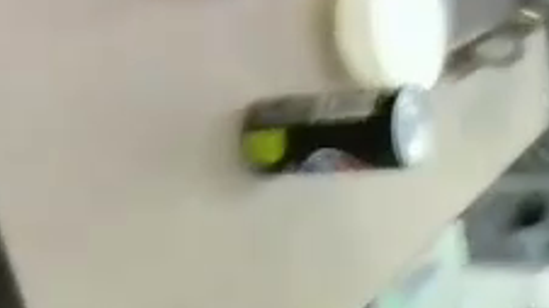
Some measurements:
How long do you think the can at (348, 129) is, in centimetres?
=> 11.3 centimetres.
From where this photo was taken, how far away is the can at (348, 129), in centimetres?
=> 48.8 centimetres.
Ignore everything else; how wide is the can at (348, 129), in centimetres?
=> 4.5 centimetres.
